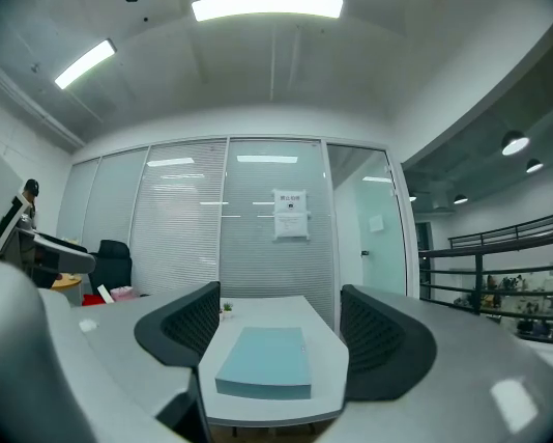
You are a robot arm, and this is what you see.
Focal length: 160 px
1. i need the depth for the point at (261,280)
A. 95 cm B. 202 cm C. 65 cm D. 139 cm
D
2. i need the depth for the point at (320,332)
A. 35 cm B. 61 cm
B
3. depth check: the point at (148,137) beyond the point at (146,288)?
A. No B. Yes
B
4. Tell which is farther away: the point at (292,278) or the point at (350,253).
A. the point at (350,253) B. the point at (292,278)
A
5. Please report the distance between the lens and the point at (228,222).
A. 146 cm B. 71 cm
A
